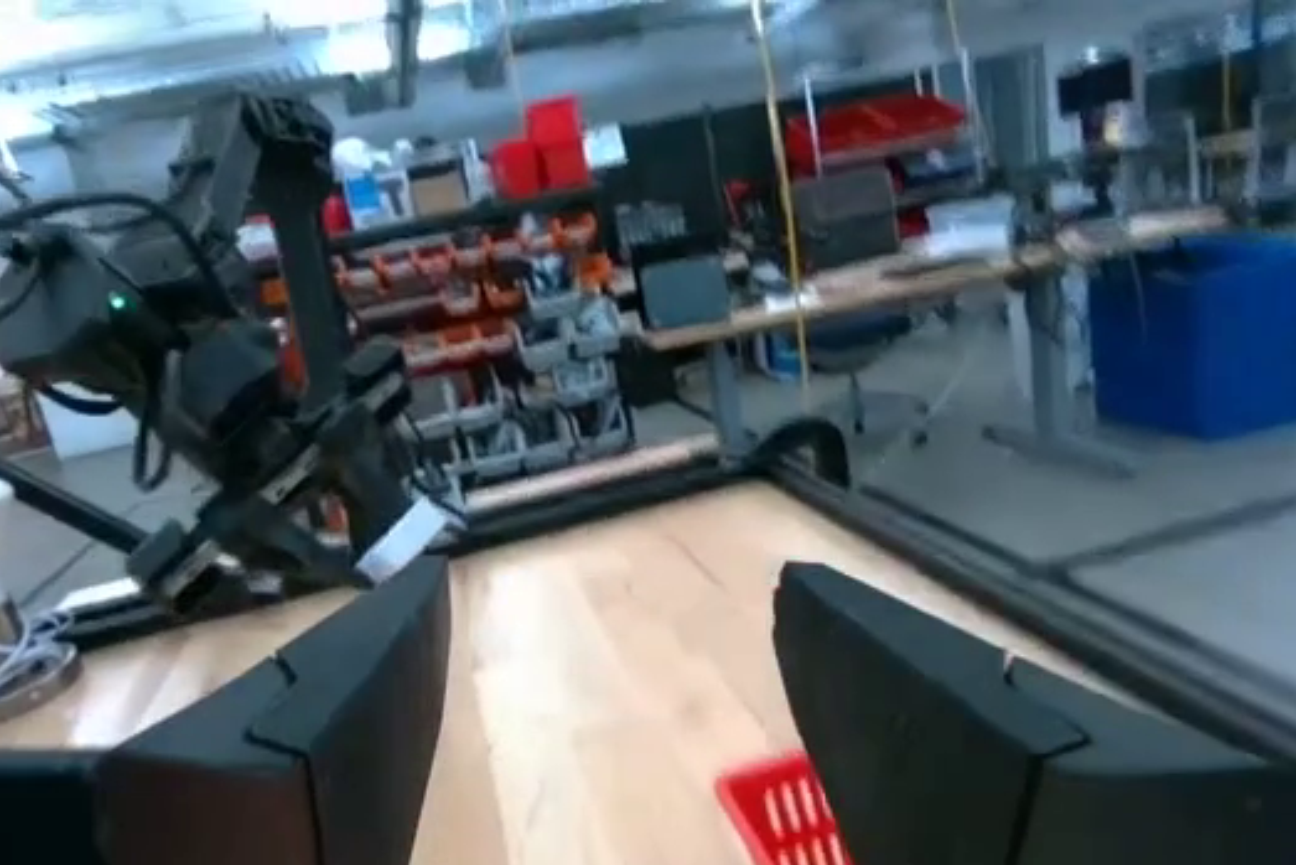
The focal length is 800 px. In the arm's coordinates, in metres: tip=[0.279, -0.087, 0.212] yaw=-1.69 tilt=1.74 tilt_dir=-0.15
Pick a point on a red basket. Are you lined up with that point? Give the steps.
Red basket: pixel (771, 794)
Going straight down, the gripper lands: below the image
Error right in the image: about 0.051 m
Error up in the image: about 0.164 m
Image right, in the arm's axes = (cos(yaw), sin(yaw)) = (cos(-1.69), sin(-1.69)) = (-0.119, -0.993)
Image up, in the arm's axes = (-sin(yaw), cos(yaw)) = (0.993, -0.119)
Move = error right * image right + error up * image up = 0.051 * (-0.119, -0.993) + 0.164 * (0.993, -0.119) = (0.157, -0.070) m
New position = tip + move = (0.279, -0.087) + (0.157, -0.070) = (0.436, -0.157) m
Length of the move = sqrt(0.157^2 + (-0.070)^2) = 0.172 m
Lined up (within 0.02 m)? 0.172 >= 0.02, so no
